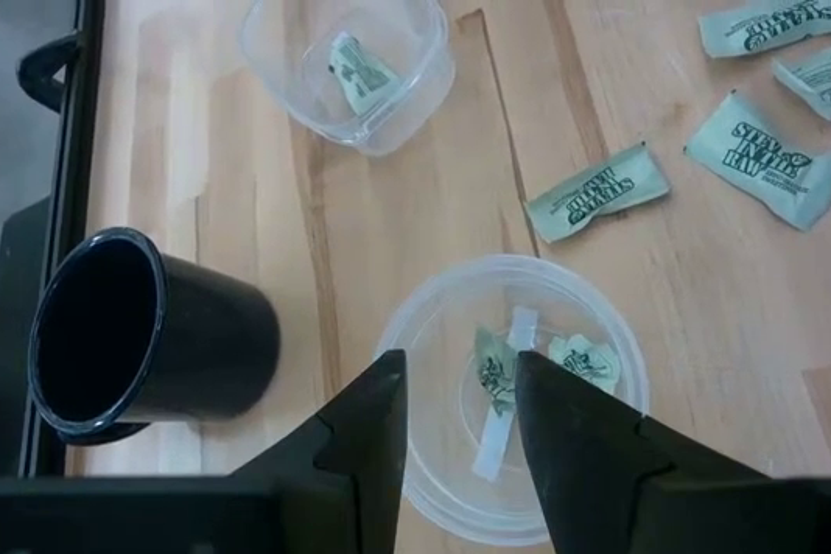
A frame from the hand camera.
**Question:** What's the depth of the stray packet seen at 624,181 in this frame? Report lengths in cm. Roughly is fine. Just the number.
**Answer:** 23

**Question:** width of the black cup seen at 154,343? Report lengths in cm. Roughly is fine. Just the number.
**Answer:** 12

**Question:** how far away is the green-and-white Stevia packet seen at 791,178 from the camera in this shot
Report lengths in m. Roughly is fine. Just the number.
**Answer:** 0.20

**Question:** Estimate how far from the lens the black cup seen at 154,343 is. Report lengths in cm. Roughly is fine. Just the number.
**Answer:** 22

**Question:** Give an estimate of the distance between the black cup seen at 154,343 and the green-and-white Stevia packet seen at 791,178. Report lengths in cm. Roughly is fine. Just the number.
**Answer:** 28

